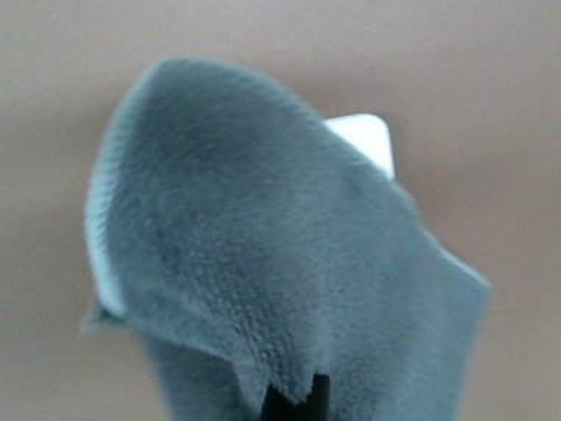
From the spot at pixel <125, 93>, how far is the spot at pixel <324, 50>? In cm, please. Number only.
10

Which one is less deep in the scene, the spot at pixel <350, 239> or the spot at pixel <425, 373>?
spot at pixel <350, 239>

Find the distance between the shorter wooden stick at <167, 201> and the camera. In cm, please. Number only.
can't see any shorter wooden stick

From where this photo was taken, how far away is the cloth at <271, 261>? In cm, please. Number only.
15

